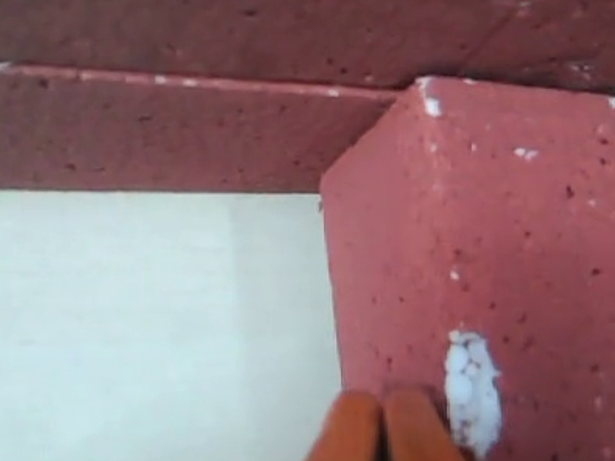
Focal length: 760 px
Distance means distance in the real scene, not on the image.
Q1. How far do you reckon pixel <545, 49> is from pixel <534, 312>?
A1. roughly 0.043 m

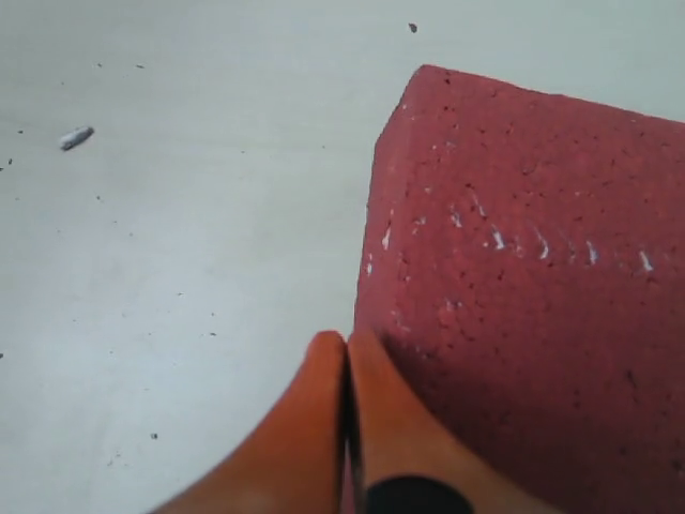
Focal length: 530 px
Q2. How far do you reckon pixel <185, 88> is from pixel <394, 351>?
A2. roughly 0.208 m

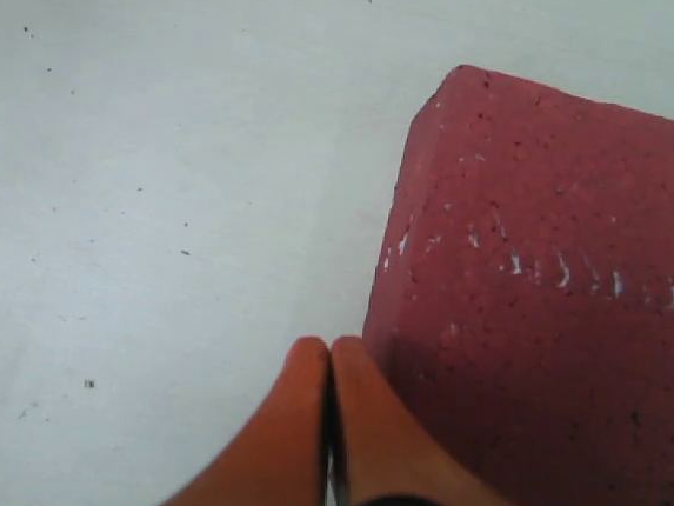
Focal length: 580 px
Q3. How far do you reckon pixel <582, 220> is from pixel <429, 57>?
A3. roughly 0.092 m

